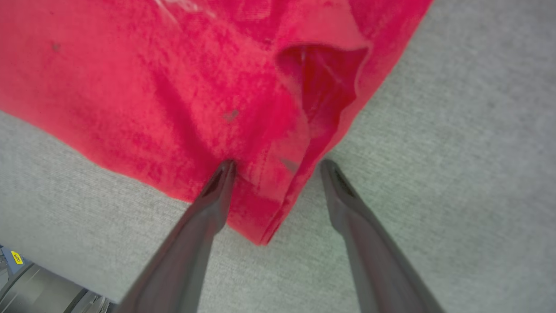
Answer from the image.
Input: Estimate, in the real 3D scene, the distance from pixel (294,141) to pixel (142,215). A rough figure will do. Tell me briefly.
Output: Roughly 9 cm.
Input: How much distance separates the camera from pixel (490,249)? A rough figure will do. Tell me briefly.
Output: Roughly 11 cm from the viewpoint.
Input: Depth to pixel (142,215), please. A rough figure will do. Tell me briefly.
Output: 11 cm from the camera.
